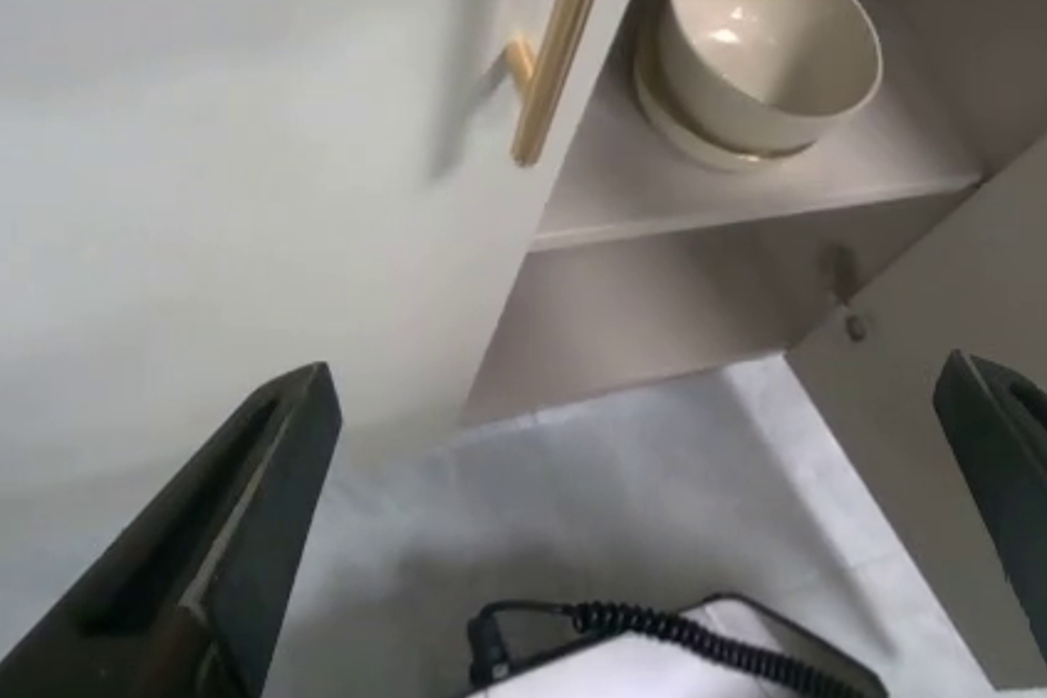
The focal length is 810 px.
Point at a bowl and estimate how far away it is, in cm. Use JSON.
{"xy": [766, 55], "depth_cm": 53.8}
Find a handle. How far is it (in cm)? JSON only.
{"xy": [553, 65], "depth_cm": 28.5}
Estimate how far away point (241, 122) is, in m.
0.306
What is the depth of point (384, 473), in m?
0.807
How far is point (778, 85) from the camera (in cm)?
54.0
